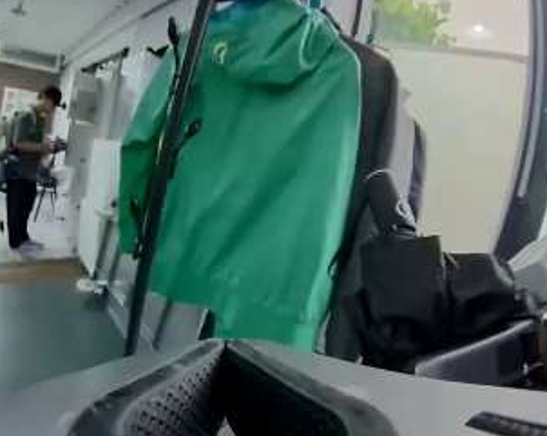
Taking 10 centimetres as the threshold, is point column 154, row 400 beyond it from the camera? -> no
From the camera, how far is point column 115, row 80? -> about 184.1 centimetres
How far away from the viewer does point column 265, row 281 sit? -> about 46.7 centimetres
